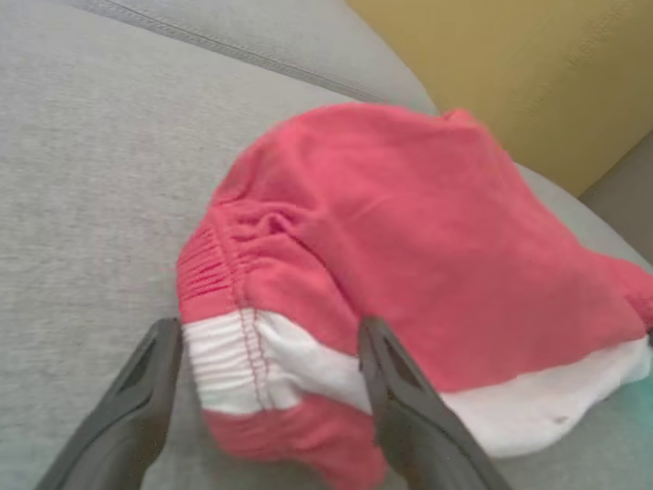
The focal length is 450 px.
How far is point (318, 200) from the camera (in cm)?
12.7
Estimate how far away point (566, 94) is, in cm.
61.7
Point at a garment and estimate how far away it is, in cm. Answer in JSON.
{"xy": [374, 218], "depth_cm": 13.0}
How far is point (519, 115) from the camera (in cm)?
64.9
